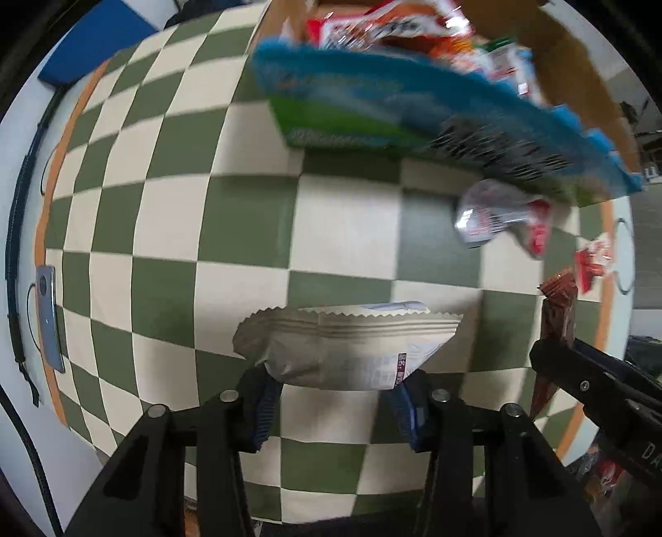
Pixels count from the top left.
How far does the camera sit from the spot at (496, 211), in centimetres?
about 18.3 cm
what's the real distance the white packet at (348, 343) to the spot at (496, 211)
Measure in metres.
about 0.192 m
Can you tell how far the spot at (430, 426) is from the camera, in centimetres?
about 7.1 cm
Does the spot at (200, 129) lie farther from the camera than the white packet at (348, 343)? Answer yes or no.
yes
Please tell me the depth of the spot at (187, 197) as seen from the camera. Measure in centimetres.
about 19.7 cm
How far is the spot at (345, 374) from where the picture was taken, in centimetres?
about 8.1 cm
